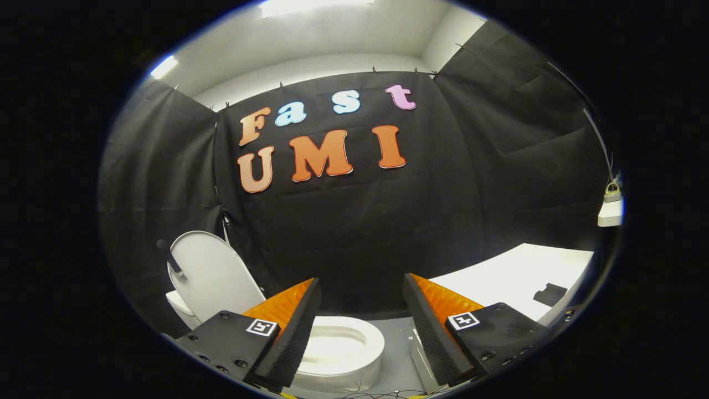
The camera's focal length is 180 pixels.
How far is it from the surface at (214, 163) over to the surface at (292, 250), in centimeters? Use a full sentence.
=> The distance of the surface at (214, 163) from the surface at (292, 250) is about 109.8 centimeters.
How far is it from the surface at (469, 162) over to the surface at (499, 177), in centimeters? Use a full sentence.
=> The distance of the surface at (469, 162) from the surface at (499, 177) is about 24.3 centimeters.
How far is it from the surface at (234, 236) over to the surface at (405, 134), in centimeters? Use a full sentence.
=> The distance of the surface at (234, 236) from the surface at (405, 134) is about 153.5 centimeters.
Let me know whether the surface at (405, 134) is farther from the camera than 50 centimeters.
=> Yep
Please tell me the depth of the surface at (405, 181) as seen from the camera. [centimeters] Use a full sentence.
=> Measured from the camera, the surface at (405, 181) is 106.8 centimeters away.
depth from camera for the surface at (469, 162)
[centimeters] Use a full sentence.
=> The camera is separated from the surface at (469, 162) by 102.7 centimeters.
